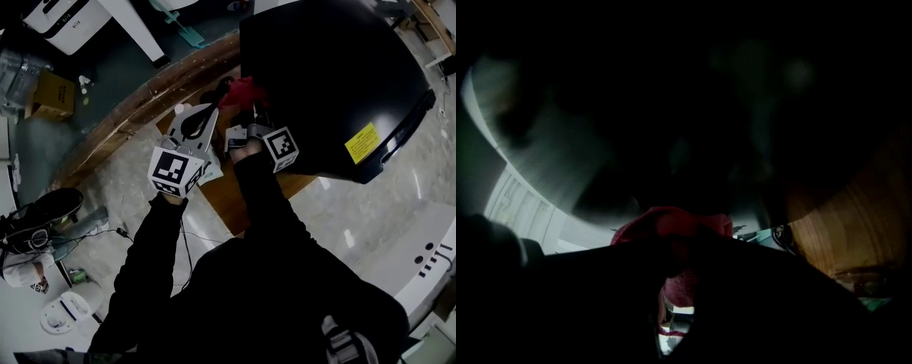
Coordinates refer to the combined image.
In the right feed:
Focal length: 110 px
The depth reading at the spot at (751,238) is 92.7cm.
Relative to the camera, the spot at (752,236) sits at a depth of 93.8cm.
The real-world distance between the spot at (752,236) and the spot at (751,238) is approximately 2.0cm.
